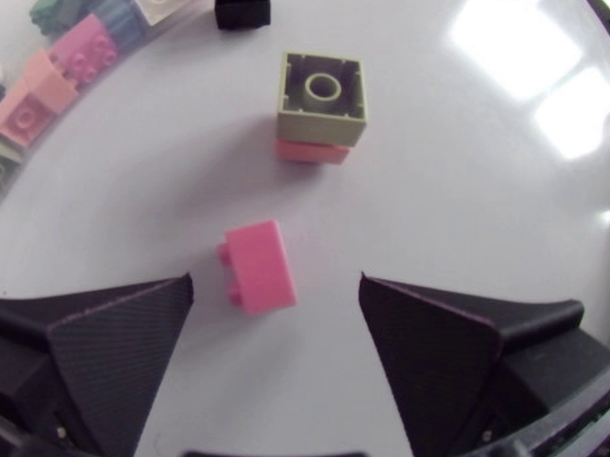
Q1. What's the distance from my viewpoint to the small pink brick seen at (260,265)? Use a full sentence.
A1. The small pink brick seen at (260,265) has a depth from the camera of 10.3 cm.

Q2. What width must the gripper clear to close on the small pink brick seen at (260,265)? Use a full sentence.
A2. Measured across, the small pink brick seen at (260,265) comes to 2.1 cm.

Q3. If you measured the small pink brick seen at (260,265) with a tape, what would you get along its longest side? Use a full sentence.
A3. In the real world, the longest dimension of the small pink brick seen at (260,265) is about 3.1 cm.

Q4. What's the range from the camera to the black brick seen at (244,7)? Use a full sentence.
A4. From the viewpoint of this photo, the black brick seen at (244,7) is 14.0 cm away.

